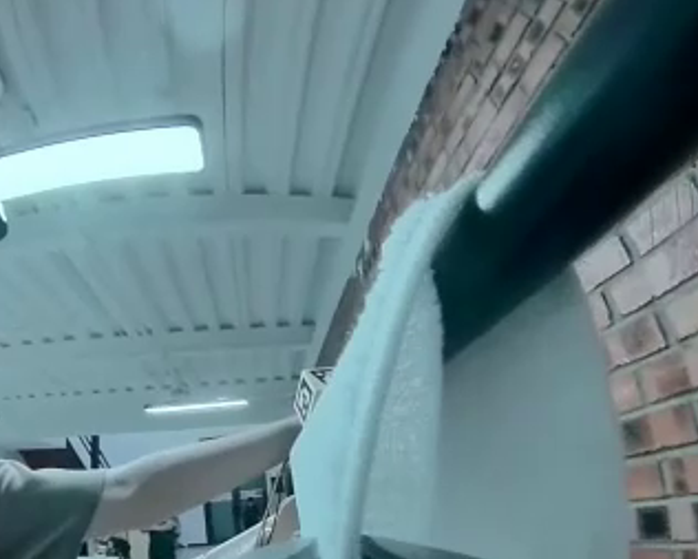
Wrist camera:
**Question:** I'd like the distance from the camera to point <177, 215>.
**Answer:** about 1.61 meters

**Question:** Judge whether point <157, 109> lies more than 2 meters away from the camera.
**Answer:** nope

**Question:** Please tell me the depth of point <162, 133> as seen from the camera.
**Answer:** about 0.96 meters

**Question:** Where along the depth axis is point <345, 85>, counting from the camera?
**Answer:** about 1.38 meters

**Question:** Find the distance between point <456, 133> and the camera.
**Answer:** about 0.82 meters

